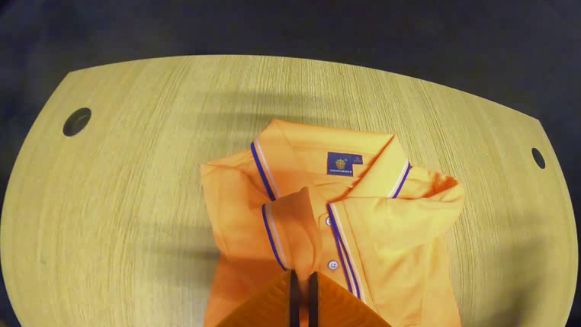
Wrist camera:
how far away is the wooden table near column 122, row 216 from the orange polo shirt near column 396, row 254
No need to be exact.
29 centimeters.

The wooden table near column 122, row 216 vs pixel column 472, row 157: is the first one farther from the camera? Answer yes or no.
No.

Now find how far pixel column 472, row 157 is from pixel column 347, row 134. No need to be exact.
20 centimeters.

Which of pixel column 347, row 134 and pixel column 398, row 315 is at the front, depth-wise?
Pixel column 398, row 315.

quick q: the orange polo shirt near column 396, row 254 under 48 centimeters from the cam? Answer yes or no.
Yes.

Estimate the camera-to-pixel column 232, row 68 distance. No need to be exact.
34 centimeters.

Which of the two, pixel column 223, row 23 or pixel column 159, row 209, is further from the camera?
Pixel column 223, row 23.

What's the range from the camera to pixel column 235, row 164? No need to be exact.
25 centimeters.

